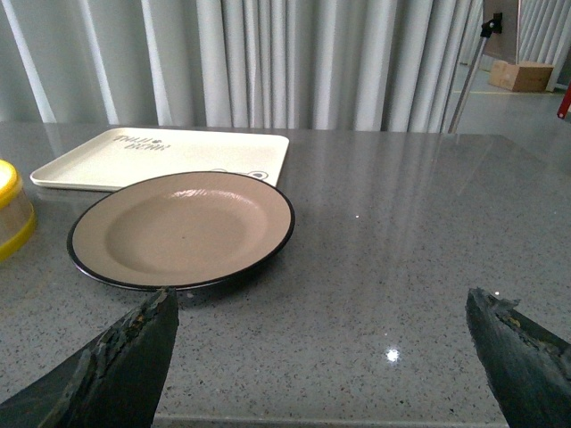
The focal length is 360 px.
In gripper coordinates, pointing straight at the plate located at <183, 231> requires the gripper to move down.
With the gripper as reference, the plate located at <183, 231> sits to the left.
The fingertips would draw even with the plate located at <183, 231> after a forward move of 10.4 inches.
